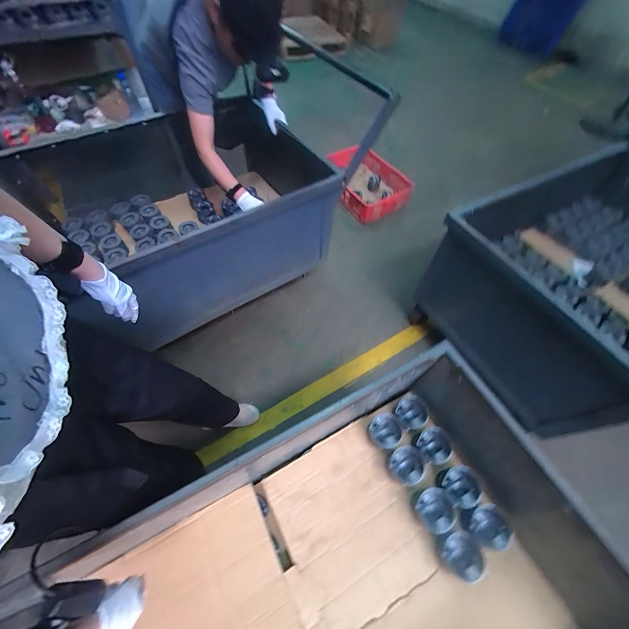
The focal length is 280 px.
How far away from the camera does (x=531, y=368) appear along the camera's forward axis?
100.7 cm

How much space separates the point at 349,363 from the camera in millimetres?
1339

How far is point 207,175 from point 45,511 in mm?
1436

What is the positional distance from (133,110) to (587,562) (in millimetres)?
2620

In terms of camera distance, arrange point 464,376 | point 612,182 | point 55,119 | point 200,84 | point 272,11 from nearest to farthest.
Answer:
point 464,376 < point 272,11 < point 200,84 < point 612,182 < point 55,119

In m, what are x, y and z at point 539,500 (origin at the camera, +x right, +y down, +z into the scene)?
(0.489, 0.404, 0.614)

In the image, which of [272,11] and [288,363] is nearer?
[272,11]

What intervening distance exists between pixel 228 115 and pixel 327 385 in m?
1.338

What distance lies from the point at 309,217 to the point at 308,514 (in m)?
0.984

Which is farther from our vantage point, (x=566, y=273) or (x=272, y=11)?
(x=566, y=273)

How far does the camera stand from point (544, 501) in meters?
0.596

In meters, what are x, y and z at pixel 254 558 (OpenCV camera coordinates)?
(-0.149, 0.603, 0.697)

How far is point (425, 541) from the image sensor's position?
71.1 cm

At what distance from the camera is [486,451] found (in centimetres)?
72.4

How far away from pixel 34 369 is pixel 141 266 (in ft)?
2.362

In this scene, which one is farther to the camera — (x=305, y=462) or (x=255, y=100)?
(x=255, y=100)

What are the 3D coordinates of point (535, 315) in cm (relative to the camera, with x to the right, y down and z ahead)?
(74.0, 0.4, 94.5)

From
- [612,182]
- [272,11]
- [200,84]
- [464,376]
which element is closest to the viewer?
[464,376]

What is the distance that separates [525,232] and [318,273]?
3.547 ft

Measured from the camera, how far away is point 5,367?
0.229 metres

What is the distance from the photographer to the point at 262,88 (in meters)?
1.128

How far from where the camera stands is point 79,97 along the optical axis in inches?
60.83

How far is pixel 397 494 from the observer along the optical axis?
77.4cm
